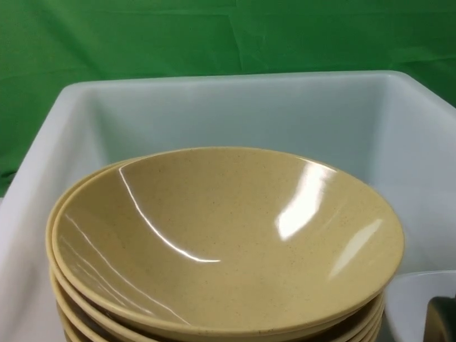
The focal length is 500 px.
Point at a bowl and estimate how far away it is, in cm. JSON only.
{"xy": [229, 244], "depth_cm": 41.0}
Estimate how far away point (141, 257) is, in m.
0.372
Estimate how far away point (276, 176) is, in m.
0.417
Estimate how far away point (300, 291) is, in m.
0.369
